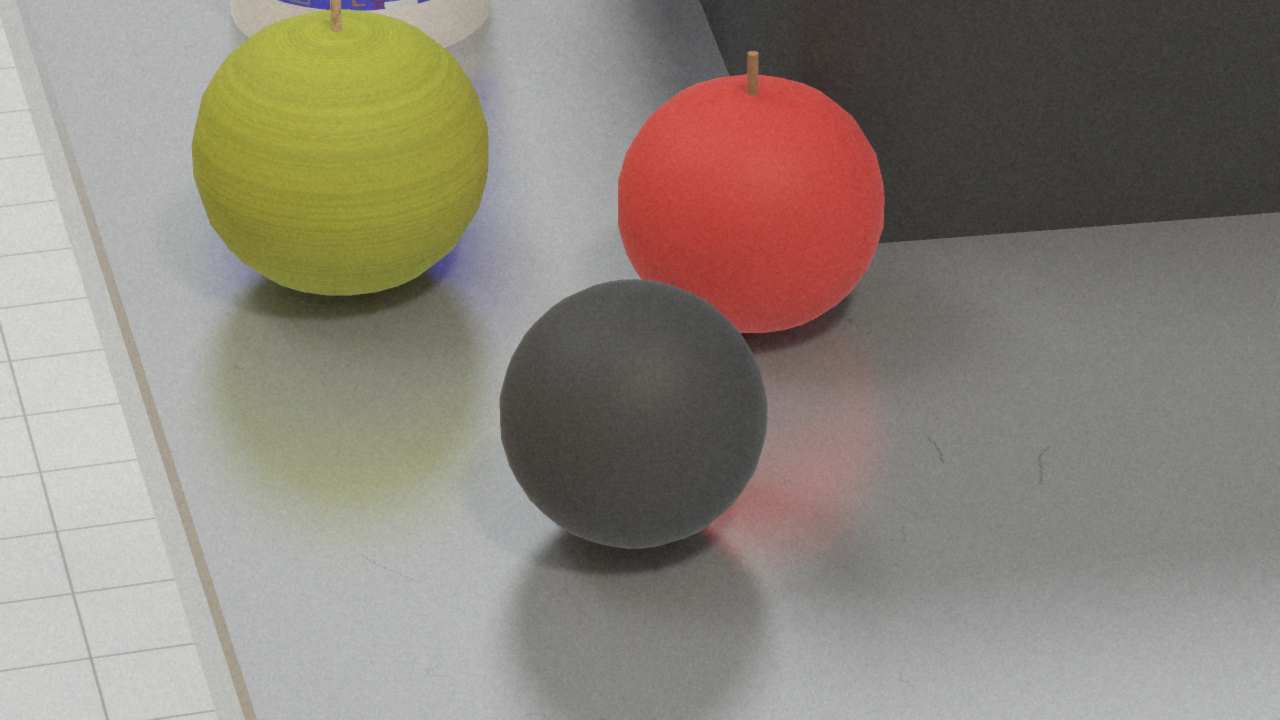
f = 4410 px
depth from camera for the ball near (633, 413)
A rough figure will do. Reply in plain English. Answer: From the viewpoint of this photo, the ball near (633, 413) is 0.90 m away.
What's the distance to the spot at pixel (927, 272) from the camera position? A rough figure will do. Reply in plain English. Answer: Relative to the camera, the spot at pixel (927, 272) sits at a depth of 1.04 m.
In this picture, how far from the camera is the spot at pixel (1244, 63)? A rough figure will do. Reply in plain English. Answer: Relative to the camera, the spot at pixel (1244, 63) sits at a depth of 1.05 m.
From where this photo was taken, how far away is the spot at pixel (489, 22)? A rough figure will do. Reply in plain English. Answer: Looking through the camera, the spot at pixel (489, 22) is about 1.16 m away.
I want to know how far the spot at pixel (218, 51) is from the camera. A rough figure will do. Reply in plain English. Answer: In camera coordinates, the spot at pixel (218, 51) has a depth of 1.14 m.
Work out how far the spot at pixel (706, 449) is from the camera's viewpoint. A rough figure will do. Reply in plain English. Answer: The spot at pixel (706, 449) has a depth from the camera of 0.91 m.
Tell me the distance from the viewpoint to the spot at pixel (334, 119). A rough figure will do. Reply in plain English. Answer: The spot at pixel (334, 119) has a depth from the camera of 0.99 m.
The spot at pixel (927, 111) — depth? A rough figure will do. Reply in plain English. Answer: In this image, the depth of the spot at pixel (927, 111) is roughly 1.04 m.
